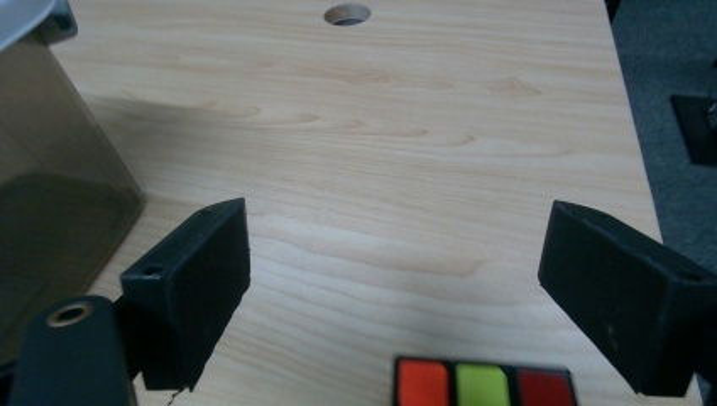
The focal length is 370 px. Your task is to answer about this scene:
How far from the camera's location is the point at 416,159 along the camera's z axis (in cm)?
25.0

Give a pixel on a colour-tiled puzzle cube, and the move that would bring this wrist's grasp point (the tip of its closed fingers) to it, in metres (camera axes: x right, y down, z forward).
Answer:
[482, 383], offset (0.030, 0.050, 0.001)

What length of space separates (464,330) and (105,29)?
18.66 inches

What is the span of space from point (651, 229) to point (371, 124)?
186 millimetres

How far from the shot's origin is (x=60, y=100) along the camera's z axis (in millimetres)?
174

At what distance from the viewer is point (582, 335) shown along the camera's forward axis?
0.570 ft

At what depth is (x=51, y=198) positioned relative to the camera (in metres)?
0.178

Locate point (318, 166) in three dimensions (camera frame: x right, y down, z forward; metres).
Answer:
(-0.027, -0.025, 0.252)

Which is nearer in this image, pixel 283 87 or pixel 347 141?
pixel 347 141

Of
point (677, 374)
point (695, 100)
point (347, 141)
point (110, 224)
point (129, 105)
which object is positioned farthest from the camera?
point (695, 100)

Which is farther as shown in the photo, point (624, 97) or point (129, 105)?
point (129, 105)

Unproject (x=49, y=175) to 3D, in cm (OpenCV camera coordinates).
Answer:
(-14.8, -1.3, 17.5)

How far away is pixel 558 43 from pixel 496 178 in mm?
177

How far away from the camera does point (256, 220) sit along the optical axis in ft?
0.750

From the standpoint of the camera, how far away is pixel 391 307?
0.189 meters

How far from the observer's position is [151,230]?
23.0 cm

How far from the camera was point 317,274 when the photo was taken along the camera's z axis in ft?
0.666
